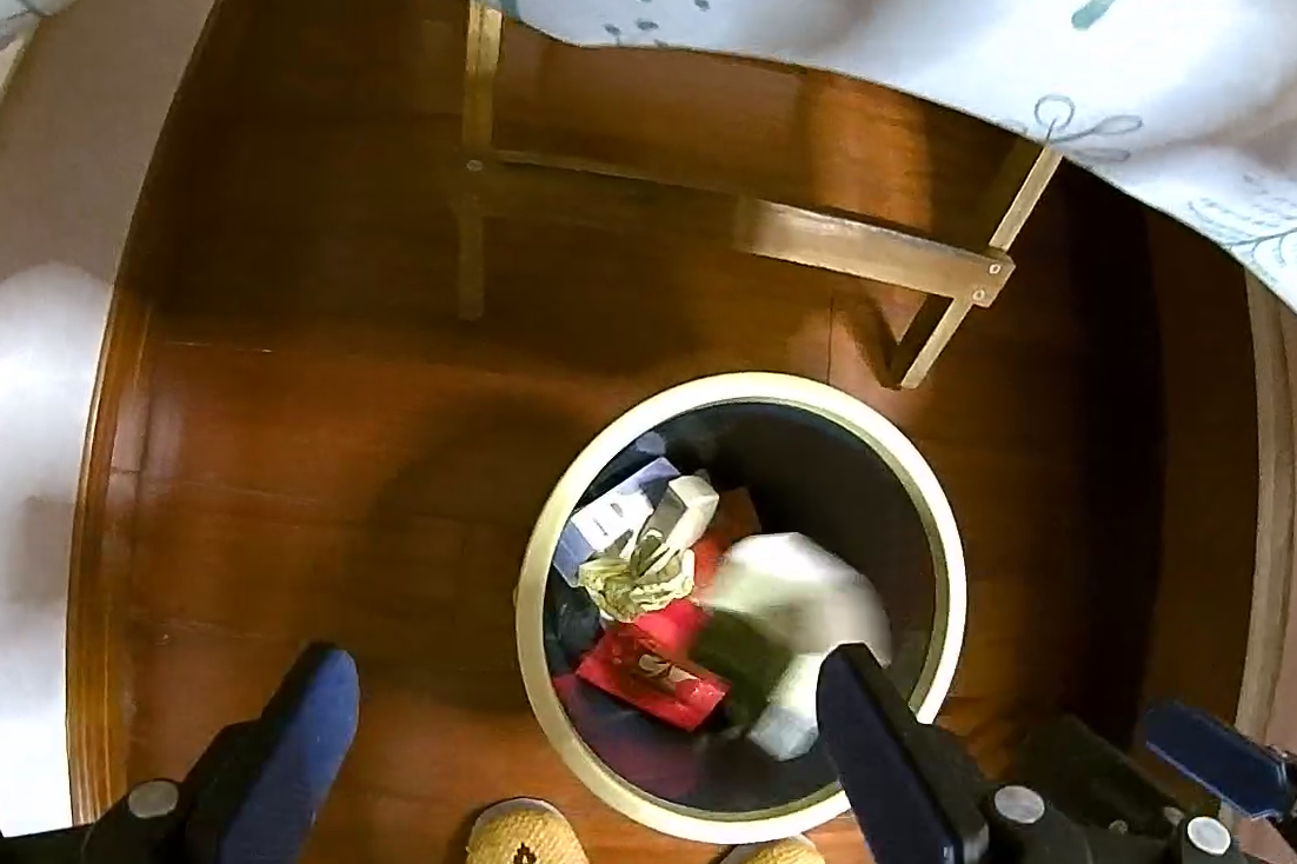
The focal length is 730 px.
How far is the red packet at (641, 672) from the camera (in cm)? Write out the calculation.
Real span ≈ 9.1 cm
Edge pixels: (597, 642), (706, 718)
Span in the image = sqrt((706 - 597)^2 + (718 - 642)^2) = 133 px
Distance = focal length * real span / span in the image = 730 * 9.1 / 133 = 49.9 cm
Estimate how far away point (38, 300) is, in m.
0.377
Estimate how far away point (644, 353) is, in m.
0.590
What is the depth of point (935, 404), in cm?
61.1
